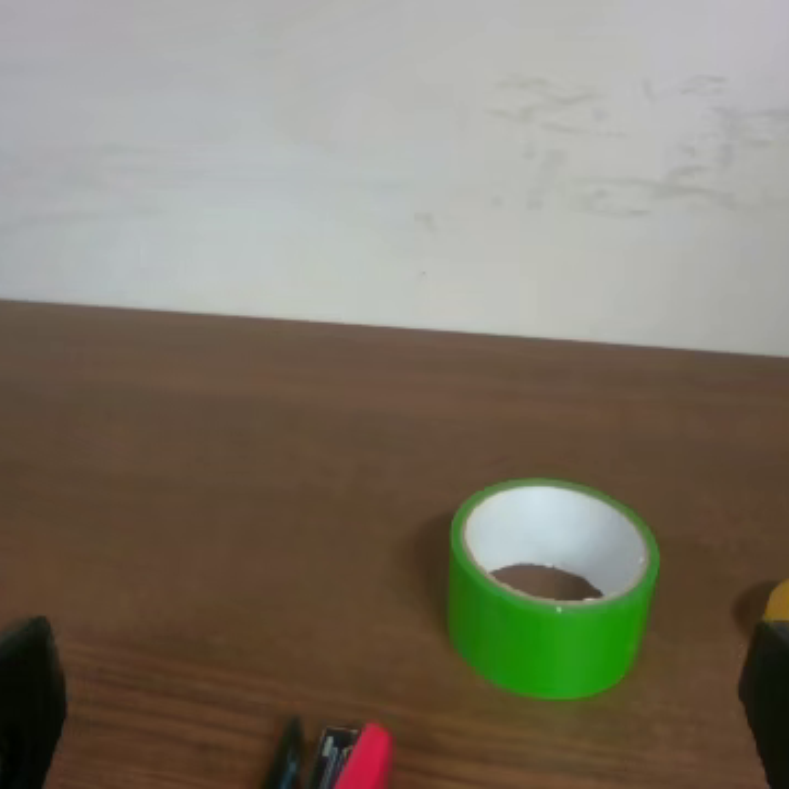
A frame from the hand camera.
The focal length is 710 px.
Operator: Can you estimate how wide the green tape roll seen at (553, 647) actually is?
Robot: For the green tape roll seen at (553, 647), the width is 8.3 centimeters.
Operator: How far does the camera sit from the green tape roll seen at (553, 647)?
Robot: The range from the camera to the green tape roll seen at (553, 647) is 28.1 centimeters.
